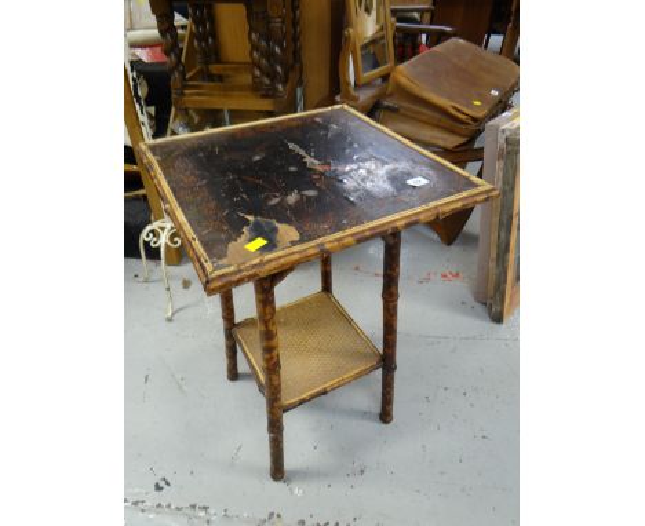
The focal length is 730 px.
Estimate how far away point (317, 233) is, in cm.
123.3
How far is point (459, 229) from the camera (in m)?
2.236
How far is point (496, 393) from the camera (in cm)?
173.3
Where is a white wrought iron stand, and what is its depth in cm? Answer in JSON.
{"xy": [161, 243], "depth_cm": 194.5}
